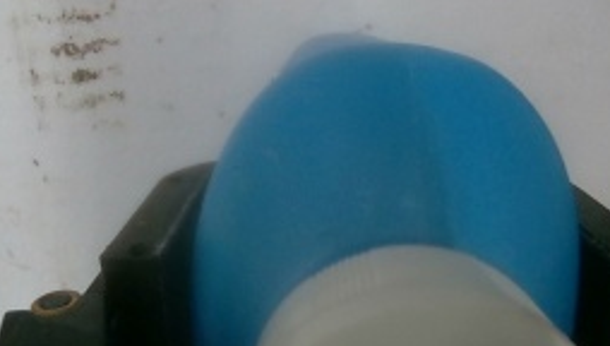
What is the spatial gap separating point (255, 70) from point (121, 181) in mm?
76

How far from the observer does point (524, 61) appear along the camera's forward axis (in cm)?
21.5

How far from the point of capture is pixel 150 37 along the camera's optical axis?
8.45 inches

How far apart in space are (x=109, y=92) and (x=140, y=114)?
15mm

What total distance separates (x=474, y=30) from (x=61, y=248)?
204 mm

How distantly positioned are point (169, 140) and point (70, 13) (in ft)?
0.209

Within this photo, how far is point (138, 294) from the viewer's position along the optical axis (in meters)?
0.072

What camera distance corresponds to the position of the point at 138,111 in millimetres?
222

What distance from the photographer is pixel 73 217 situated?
23.3 centimetres

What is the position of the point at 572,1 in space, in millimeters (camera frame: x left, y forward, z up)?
(-108, 209, 69)

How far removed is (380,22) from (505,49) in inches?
2.08

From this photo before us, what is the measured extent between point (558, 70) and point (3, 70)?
231 mm

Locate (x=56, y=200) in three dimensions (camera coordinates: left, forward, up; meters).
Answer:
(0.110, 0.231, -0.012)

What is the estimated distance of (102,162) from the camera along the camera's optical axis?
0.227 metres

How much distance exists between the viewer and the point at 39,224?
0.234m

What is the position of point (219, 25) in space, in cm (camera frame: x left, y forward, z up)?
(3.5, 21.3, 6.0)

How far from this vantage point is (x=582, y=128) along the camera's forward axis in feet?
0.726

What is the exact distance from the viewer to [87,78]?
0.717 ft
